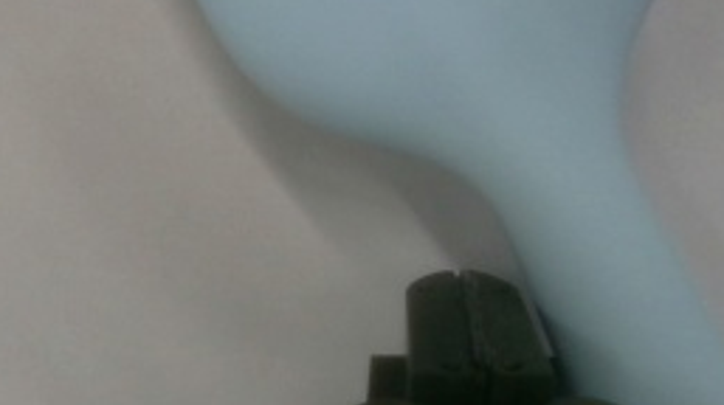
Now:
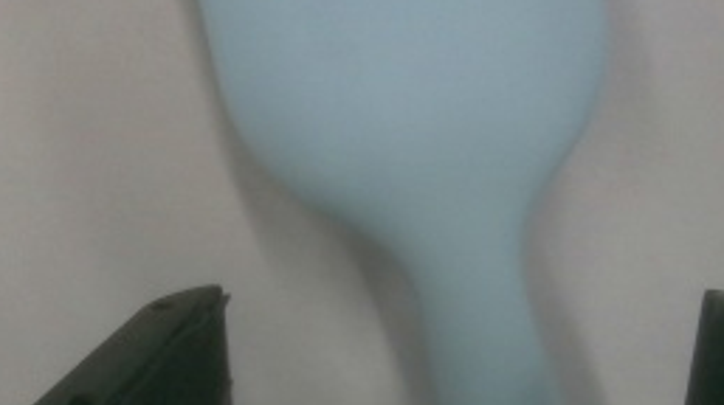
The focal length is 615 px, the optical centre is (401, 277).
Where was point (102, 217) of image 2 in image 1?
[142, 261]
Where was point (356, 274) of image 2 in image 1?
[436, 238]
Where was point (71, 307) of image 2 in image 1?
[138, 368]
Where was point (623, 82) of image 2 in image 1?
out of view
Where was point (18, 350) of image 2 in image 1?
out of view
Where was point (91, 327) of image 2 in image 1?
[164, 384]
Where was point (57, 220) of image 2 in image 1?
[97, 279]
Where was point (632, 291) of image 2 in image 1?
out of view
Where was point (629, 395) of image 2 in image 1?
out of view
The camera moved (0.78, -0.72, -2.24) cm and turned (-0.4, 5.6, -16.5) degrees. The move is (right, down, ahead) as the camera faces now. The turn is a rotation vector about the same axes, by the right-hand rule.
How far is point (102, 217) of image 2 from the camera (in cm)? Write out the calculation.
In image 1: (142, 261)
Lens distortion: small
Corrected for the turn = (142, 261) rotated by (0.4, -5.6, 16.5) degrees = (85, 171)
Shift in y = 171 − 217 = -46 px
Pixels from centre = 171 − 277 = -106 px
Depth = (focal length × move down − pixels from centre × move ahead) ÷ shift = (615 × (-0.72) − (-106) × (-2.24)) ÷ (-46) = (-442.8 − 237.44) ÷ (-46) = -680.24 ÷ (-46) = 14.8 cm
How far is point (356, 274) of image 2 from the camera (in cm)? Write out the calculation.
In image 1: (436, 238)
Lens distortion: small
Corrected for the turn = (436, 238) rotated by (0.4, -5.6, 16.5) degrees = (387, 237)
Shift in y = 237 − 274 = -37 px
Pixels from centre = 237 − 277 = -40 px
Depth = (focal length × move down − pixels from centre × move ahead) ÷ shift = (615 × (-0.72) − (-40) × (-2.24)) ÷ (-37) = (-442.8 − 89.6) ÷ (-37) = -532.4 ÷ (-37) = 14.4 cm
